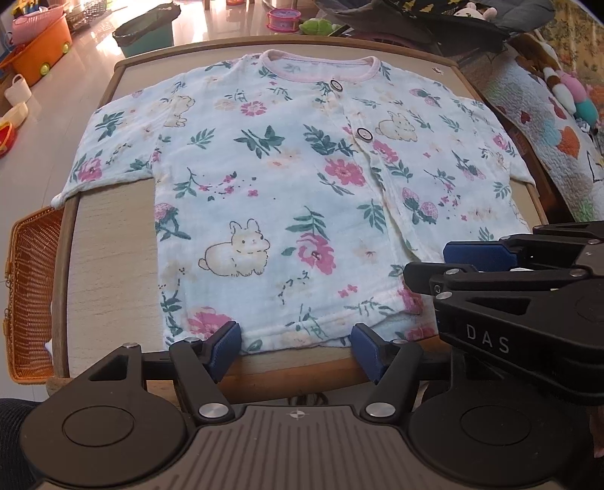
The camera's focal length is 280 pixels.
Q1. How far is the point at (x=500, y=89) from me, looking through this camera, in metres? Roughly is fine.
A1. The camera is 0.67 metres from the point at (x=500, y=89).

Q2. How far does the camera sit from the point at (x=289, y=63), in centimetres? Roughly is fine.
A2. 26 centimetres.

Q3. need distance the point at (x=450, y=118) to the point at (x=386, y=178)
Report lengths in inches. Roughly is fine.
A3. roughly 6 inches

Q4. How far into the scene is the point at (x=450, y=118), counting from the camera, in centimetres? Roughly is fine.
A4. Somewhere near 26 centimetres.

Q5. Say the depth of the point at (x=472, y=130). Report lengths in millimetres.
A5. The camera is 254 millimetres from the point at (x=472, y=130).

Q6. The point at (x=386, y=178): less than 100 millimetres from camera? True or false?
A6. False.

